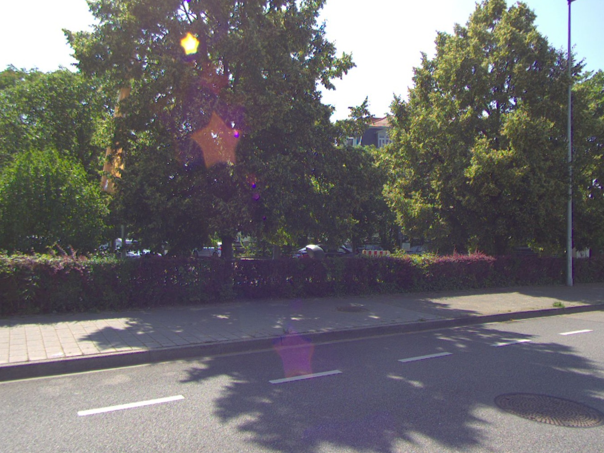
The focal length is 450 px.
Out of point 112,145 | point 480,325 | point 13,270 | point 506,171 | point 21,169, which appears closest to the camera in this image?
point 13,270

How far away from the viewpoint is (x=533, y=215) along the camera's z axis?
15.7 metres

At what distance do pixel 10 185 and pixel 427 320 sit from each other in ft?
28.8

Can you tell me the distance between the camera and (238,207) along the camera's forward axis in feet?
32.9

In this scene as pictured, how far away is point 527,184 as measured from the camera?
15.6 metres

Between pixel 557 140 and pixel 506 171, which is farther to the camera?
pixel 557 140

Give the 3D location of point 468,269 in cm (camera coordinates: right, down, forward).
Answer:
(516, 128, 1437)

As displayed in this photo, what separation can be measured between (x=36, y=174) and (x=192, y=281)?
399cm

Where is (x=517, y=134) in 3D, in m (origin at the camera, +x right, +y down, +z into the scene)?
(7.00, -2.89, 15.29)

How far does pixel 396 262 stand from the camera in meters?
12.6

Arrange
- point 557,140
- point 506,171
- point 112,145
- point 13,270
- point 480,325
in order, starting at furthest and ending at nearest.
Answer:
point 557,140
point 506,171
point 112,145
point 480,325
point 13,270

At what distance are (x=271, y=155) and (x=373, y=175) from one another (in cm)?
269

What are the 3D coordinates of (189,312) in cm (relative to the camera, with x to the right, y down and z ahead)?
(-208, 152, 814)

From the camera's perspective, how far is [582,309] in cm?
1127

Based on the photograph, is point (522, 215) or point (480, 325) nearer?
point (480, 325)

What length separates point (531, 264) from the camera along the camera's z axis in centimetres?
1636

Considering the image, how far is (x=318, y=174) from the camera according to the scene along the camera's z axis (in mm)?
13075

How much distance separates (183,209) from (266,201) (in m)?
2.00

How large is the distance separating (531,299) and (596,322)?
281 cm

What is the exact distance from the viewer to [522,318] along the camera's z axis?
9642 mm

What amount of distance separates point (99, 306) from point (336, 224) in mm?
6658

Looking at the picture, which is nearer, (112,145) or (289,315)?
(289,315)

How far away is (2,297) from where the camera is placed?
290 inches
